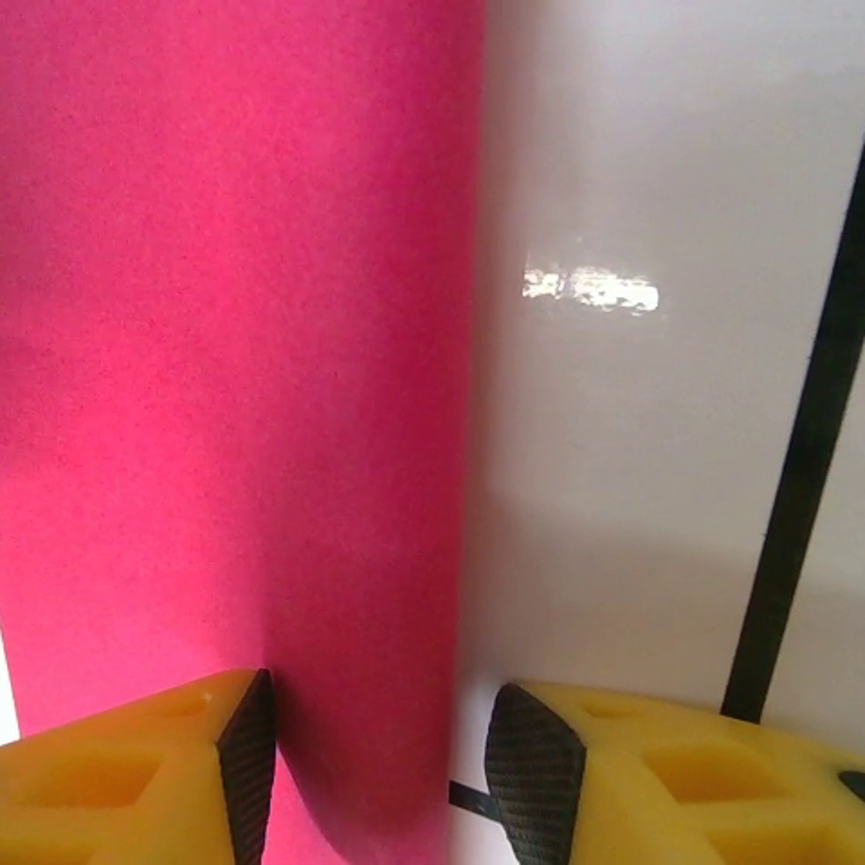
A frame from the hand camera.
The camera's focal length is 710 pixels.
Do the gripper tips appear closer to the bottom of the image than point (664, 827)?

No.

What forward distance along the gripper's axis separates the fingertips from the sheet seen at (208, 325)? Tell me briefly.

Estimated 1 cm.

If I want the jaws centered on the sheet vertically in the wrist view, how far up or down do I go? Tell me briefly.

That's 5 cm up, gripper frame.

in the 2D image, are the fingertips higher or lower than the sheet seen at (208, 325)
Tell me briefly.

The fingertips are lower in the 2D image.

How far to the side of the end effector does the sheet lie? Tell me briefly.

2 cm left to line up with the sheet.

